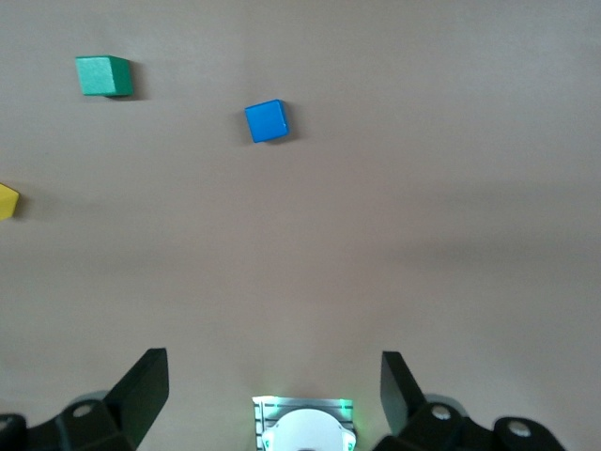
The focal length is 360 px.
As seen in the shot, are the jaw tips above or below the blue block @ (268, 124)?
The jaw tips appear below the blue block @ (268, 124) in the shot.
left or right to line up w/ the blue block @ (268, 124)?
Should be left.
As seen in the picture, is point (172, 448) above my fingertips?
No.
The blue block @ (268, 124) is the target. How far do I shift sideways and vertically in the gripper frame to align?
Go 1.3 inches left and 6.3 inches up.
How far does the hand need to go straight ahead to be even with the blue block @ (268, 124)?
14.2 inches forward.
